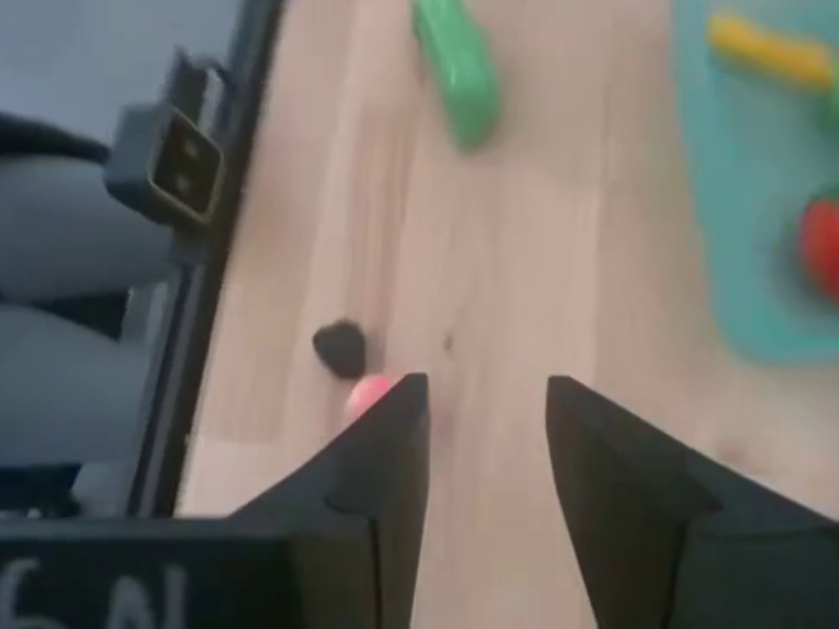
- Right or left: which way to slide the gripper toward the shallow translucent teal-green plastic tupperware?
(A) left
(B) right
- B
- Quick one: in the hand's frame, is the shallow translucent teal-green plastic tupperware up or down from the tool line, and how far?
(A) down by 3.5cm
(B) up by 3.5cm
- B
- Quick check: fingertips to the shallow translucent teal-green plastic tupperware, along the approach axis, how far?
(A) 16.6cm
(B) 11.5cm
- A
